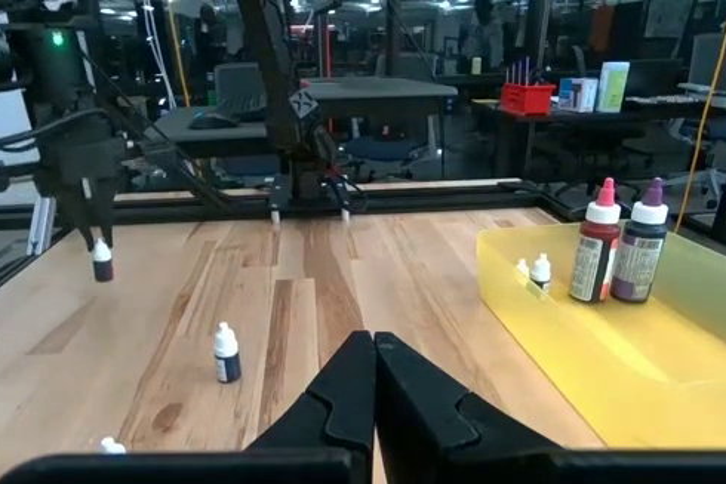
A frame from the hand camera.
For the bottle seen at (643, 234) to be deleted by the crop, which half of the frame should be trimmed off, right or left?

right

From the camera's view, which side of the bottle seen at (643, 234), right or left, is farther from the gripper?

right

